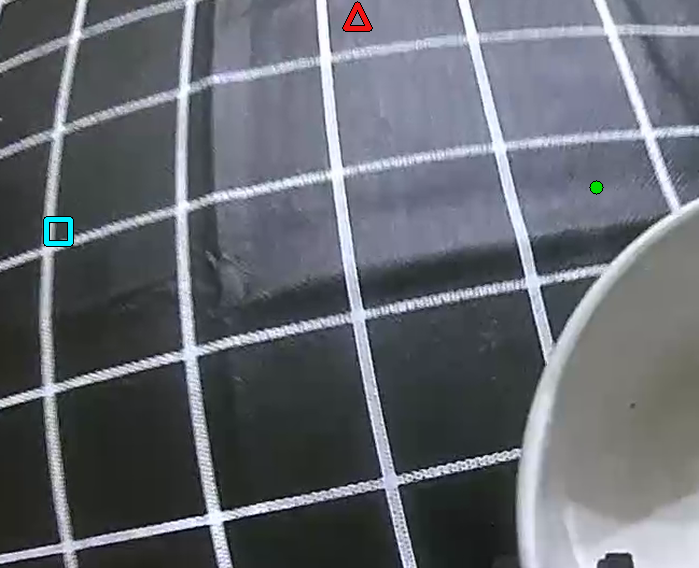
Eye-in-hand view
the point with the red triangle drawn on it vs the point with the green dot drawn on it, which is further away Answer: The point with the red triangle drawn on it.
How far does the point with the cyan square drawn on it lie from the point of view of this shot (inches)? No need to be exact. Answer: 8 in.
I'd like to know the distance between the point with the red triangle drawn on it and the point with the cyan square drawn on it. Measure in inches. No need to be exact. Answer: 5 in.
